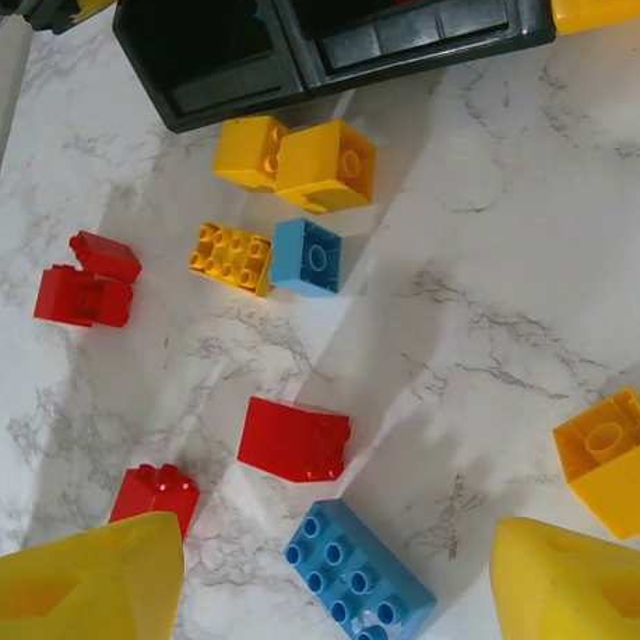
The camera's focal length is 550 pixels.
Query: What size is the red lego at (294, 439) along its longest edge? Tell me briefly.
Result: It measures roughly 49 millimeters.
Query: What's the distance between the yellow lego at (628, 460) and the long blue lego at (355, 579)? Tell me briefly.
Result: 117 millimeters or so.
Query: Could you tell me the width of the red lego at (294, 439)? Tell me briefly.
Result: Close to 32 millimeters.
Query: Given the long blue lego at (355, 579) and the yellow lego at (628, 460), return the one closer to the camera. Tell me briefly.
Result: It looks like the yellow lego is nearer.
